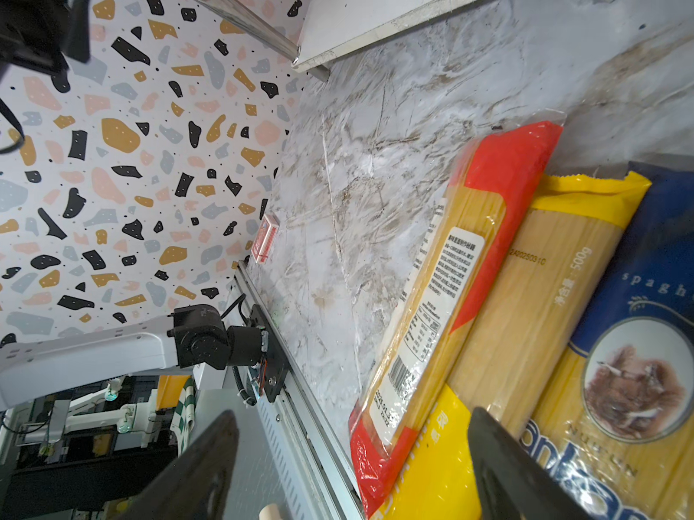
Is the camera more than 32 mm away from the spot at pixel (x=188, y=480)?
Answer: Yes
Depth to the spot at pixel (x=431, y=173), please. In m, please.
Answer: About 0.300 m from the camera.
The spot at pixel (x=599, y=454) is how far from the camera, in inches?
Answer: The depth is 5.4 in.
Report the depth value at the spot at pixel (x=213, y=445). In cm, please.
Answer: I'd estimate 7.9 cm.
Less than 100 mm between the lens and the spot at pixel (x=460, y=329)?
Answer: No
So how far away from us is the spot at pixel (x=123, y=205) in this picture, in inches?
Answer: 25.1 in or so.
